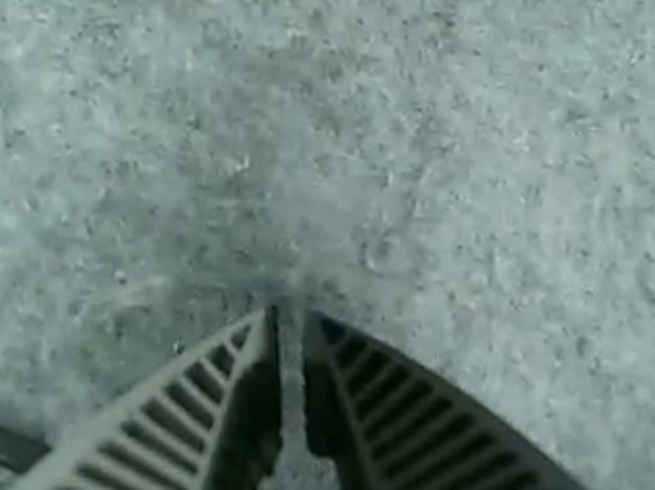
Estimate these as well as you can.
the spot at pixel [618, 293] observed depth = 23.1cm
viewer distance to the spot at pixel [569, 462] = 21.2cm
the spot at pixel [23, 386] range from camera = 15.7cm
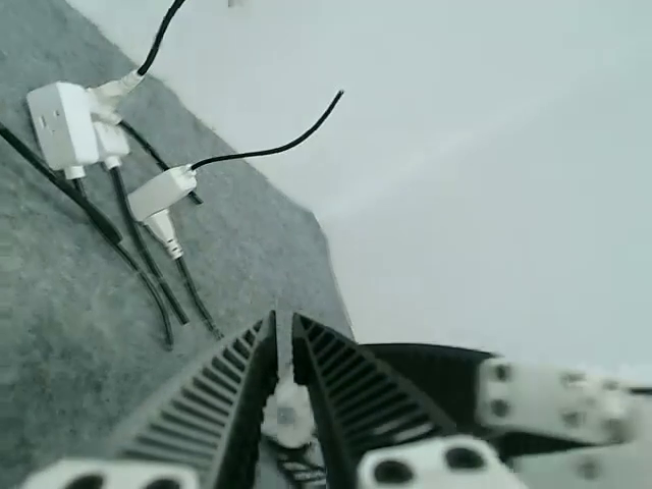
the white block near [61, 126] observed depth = 27.8cm
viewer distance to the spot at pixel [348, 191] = 78.4cm
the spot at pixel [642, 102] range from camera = 66.5cm
